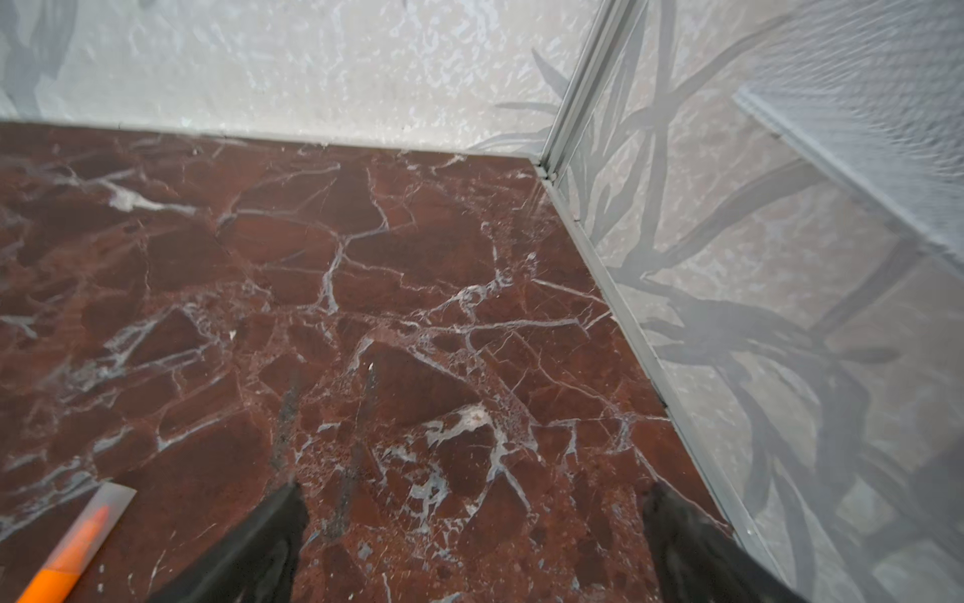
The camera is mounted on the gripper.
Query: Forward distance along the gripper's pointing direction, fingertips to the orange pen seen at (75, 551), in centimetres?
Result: 3.6
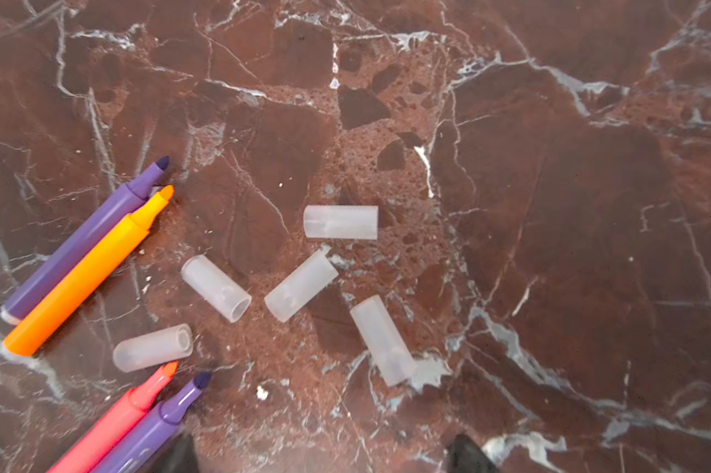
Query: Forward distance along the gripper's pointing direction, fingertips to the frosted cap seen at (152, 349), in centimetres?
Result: 8.3
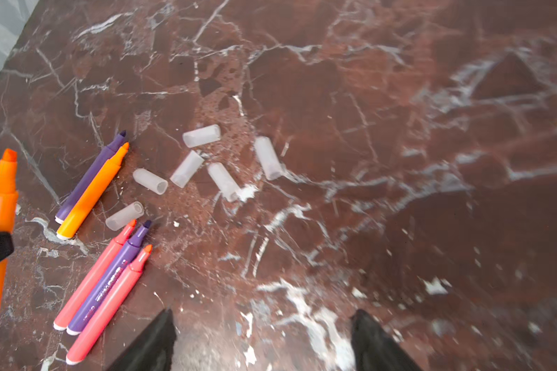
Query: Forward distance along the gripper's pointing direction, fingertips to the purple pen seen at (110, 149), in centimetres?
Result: 20.5
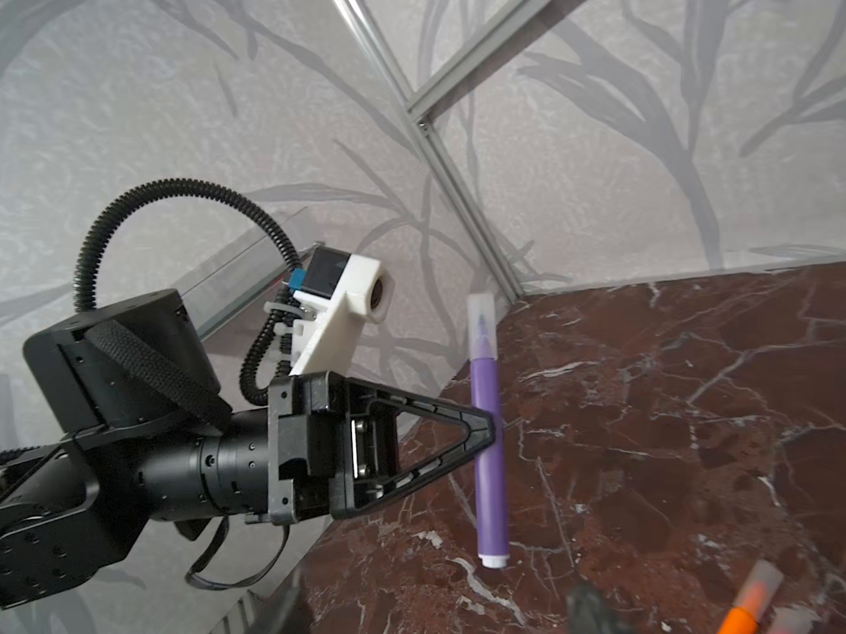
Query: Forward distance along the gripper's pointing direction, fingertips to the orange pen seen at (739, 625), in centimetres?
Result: 10.4
